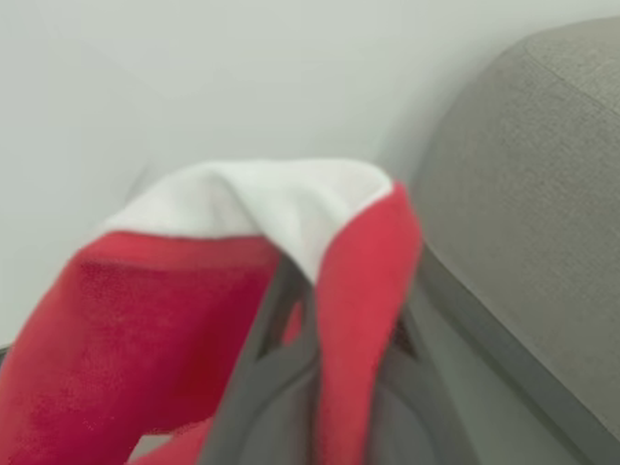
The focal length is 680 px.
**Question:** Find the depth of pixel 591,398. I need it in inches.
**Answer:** Approximately 22.0 in.

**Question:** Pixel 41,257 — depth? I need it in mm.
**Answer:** Looks like 554 mm.

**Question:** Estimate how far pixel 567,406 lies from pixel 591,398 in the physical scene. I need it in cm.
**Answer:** My estimate is 7.2 cm.

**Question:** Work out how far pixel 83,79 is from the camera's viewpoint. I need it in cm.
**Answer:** 45.8 cm or so.

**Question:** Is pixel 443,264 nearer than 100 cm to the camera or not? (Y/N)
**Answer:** Y

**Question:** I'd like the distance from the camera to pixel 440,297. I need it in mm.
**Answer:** Around 753 mm.

